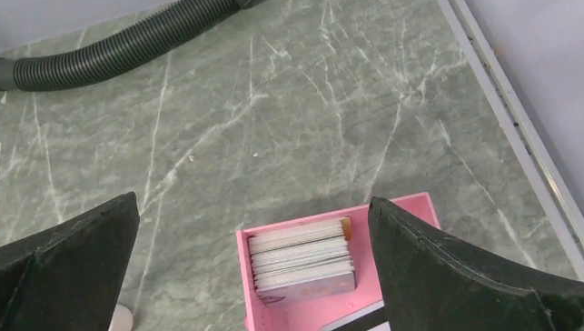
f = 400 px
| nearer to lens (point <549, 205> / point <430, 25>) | Point <549, 205> |
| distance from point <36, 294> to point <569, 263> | 43 cm |
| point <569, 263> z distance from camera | 38 cm |
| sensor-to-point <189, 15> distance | 49 cm |
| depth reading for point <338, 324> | 38 cm |
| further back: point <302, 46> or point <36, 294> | Point <302, 46> |
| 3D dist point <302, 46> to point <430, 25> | 16 cm |
